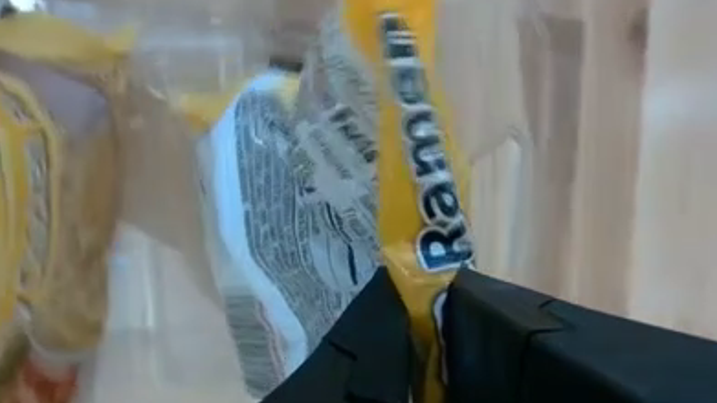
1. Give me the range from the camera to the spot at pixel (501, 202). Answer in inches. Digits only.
11.8
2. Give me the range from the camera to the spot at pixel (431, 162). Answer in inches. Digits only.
3.7
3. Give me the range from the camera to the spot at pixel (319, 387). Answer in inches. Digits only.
2.5
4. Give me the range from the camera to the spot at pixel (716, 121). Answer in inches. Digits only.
13.4
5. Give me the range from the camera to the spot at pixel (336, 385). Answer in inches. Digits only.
2.5
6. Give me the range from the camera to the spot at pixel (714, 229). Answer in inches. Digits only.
13.9
